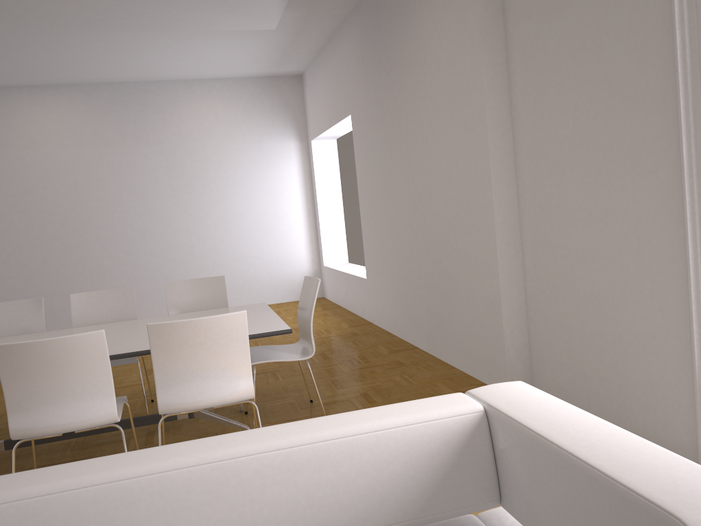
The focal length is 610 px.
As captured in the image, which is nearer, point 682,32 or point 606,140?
point 682,32

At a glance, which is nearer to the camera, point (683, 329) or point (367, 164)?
point (683, 329)

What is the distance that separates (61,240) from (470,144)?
6.66 m

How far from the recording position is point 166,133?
29.4 ft

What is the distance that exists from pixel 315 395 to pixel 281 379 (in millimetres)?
611

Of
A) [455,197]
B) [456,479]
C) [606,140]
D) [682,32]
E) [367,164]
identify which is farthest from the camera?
[367,164]

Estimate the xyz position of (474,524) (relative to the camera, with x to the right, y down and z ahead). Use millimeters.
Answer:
(329, 727, 1607)

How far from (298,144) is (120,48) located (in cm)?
311

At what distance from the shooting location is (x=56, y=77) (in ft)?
26.8

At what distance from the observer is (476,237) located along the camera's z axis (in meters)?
4.34

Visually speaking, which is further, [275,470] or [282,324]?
[282,324]

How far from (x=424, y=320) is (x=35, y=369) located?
11.3 ft

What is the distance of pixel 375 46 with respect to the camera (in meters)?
5.96

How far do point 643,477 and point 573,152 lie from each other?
2.67 m

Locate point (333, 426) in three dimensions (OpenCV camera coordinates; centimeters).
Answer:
(-4, 43, 147)

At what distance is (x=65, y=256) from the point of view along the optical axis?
28.5ft

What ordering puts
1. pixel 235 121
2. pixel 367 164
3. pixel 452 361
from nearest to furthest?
pixel 452 361 < pixel 367 164 < pixel 235 121

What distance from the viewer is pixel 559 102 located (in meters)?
3.52

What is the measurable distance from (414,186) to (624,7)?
103 inches

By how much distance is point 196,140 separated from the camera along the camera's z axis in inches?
358

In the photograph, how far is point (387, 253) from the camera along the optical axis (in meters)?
6.32

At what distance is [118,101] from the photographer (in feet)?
28.8

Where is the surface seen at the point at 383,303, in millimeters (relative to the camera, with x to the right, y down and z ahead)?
(364, 586, 6655)
